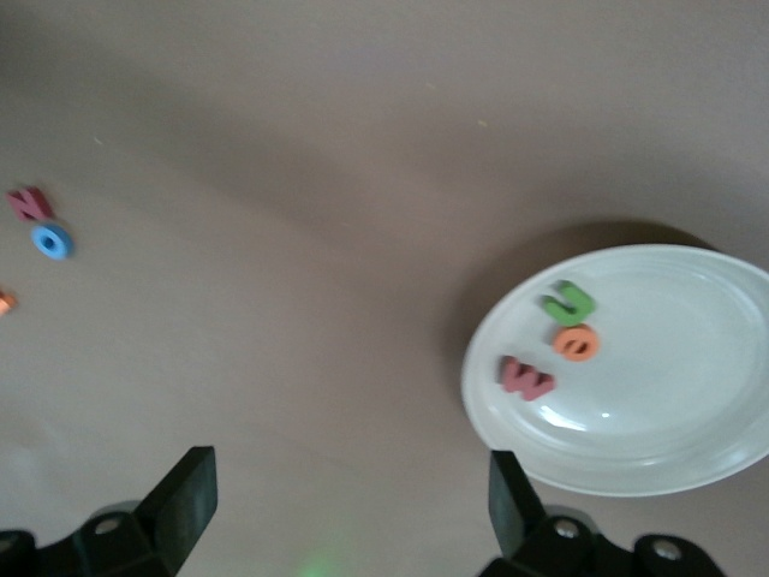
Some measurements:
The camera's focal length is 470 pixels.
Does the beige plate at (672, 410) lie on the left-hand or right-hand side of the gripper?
right

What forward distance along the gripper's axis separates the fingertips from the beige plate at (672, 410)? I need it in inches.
5.5

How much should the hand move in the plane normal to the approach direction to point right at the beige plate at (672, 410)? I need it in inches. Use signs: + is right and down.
8.0, 1.5

